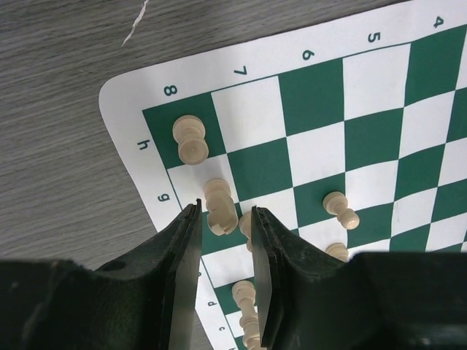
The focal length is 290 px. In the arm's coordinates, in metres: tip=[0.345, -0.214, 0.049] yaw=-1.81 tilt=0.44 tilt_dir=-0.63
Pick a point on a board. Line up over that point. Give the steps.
Board: at (349, 105)
Going straight down, the gripper lands at: (227, 210)
Gap right in the picture ≈ 0.077 m
Gap up in the picture ≈ 0.046 m
Picture right, in the arm's axes = (cos(yaw), sin(yaw)) = (cos(-1.81), sin(-1.81)) = (-0.237, -0.972)
Picture up, in the arm's axes = (-sin(yaw), cos(yaw)) = (0.972, -0.237)
Move = gap right * picture right + gap up * picture up = 0.077 * (-0.237, -0.972) + 0.046 * (0.972, -0.237) = (0.026, -0.086) m
Target = tip + move = (0.345, -0.214) + (0.026, -0.086) = (0.371, -0.300) m
Length of the move = sqrt(0.026^2 + (-0.086)^2) = 0.090 m
Lined up before the move (within 0.02 m)? 0.090 >= 0.02, so no
